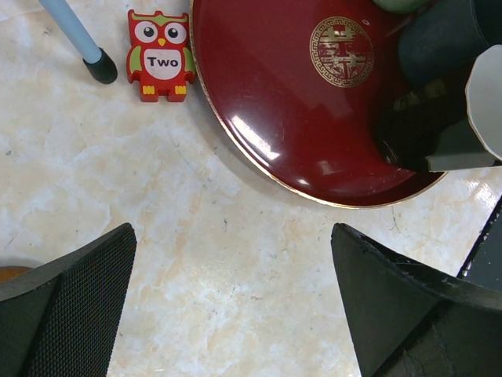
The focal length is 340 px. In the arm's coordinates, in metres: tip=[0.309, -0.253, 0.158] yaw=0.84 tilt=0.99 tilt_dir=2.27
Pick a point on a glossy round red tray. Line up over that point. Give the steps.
Glossy round red tray: pixel (300, 74)
Where the gripper would land: (197, 229)
Gap right in the picture: about 0.092 m
Gap up in the picture: about 0.143 m
Picture right, in the arm's axes = (cos(yaw), sin(yaw)) = (cos(0.84), sin(0.84)) = (0.667, 0.745)
Picture up, in the arm's axes = (-sin(yaw), cos(yaw)) = (-0.745, 0.667)
Move = gap right * picture right + gap up * picture up = 0.092 * (0.667, 0.745) + 0.143 * (-0.745, 0.667) = (-0.045, 0.164) m
New position = tip + move = (0.309, -0.253) + (-0.045, 0.164) = (0.264, -0.089) m
Length of the move = sqrt((-0.045)^2 + 0.164^2) = 0.170 m
Lined up before the move (within 0.02 m)? 0.170 >= 0.02, so no
